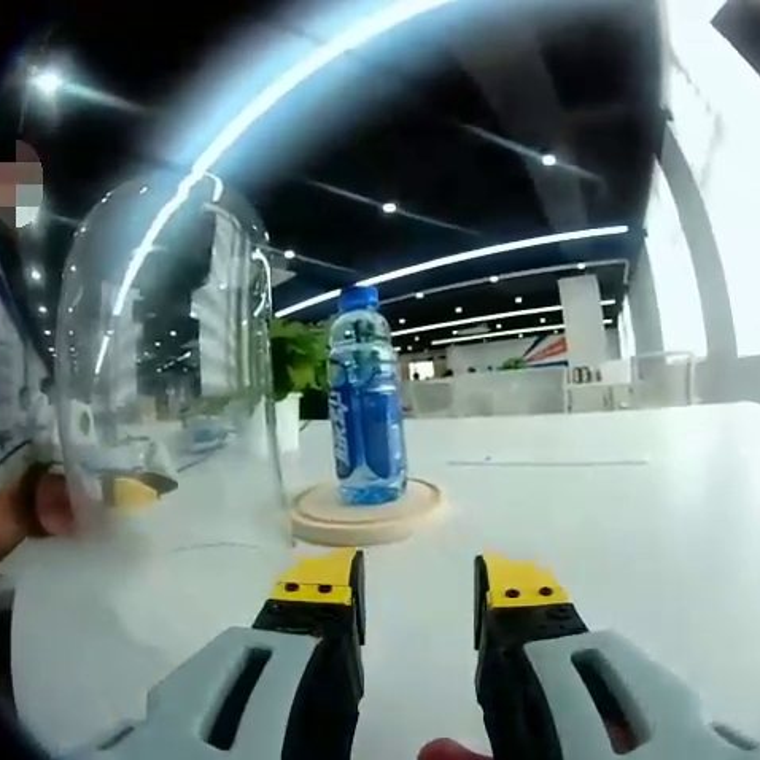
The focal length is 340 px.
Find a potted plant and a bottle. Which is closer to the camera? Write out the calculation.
Potted plant: at (299, 350), depth ~ 63.9 cm
Bottle: at (366, 417), depth ~ 29.7 cm
Compare the depths: 29.7 < 63.9
Closer to the camera: bottle
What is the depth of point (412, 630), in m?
0.139
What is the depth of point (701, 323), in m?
1.724
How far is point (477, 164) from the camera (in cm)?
253.4
